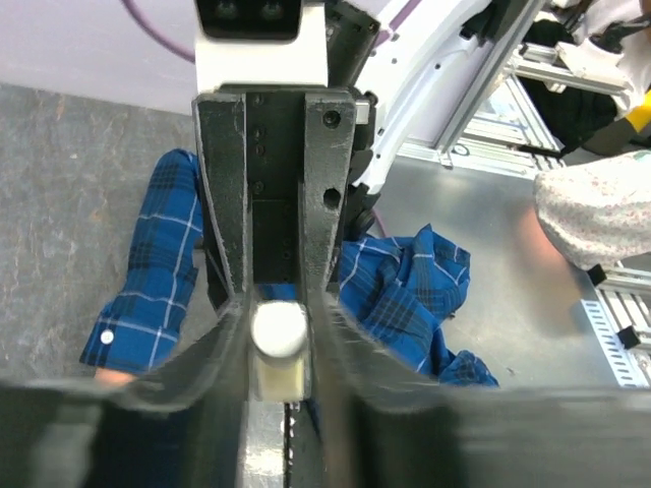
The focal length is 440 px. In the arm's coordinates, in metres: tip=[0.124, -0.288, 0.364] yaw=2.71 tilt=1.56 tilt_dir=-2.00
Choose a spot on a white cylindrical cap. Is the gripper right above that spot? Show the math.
White cylindrical cap: at (281, 315)
Spot straight below the gripper: below the picture
Gap right in the picture ≈ -0.005 m
Gap up in the picture ≈ -0.016 m, ignoring height (the point only appears above the landing spot because of the viewpoint)
Picture right, in the arm's axes = (cos(yaw), sin(yaw)) = (cos(2.71), sin(2.71)) = (-0.908, 0.418)
Picture up, in the arm's axes = (-sin(yaw), cos(yaw)) = (-0.418, -0.908)
Move = gap right · picture right + gap up · picture up = -0.005 · (-0.908, 0.418) + (-0.016) · (-0.418, -0.908) = (0.011, 0.012) m
Target = tip + move = (0.124, -0.288) + (0.011, 0.012) = (0.135, -0.276) m
Length of the move = √(0.011² + 0.012²) = 0.016 m
Lined up (within 0.02 m)? 0.016 < 0.02, so yes
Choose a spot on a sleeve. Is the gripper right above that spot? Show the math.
Sleeve: at (134, 336)
Spot straight below the gripper: below the picture
Gap right in the picture ≈ -0.106 m
Gap up in the picture ≈ 0.132 m
Picture right, in the arm's axes = (cos(yaw), sin(yaw)) = (cos(2.71), sin(2.71)) = (-0.908, 0.418)
Picture up, in the arm's axes = (-sin(yaw), cos(yaw)) = (-0.418, -0.908)
Move = gap right · picture right + gap up · picture up = -0.106 · (-0.908, 0.418) + 0.132 · (-0.418, -0.908) = (0.041, -0.164) m
Target = tip + move = (0.124, -0.288) + (0.041, -0.164) = (0.165, -0.452) m
Length of the move = √(0.041² + (-0.164)²) = 0.169 m
Lined up (within 0.02 m)? 0.169 ≥ 0.02, so no
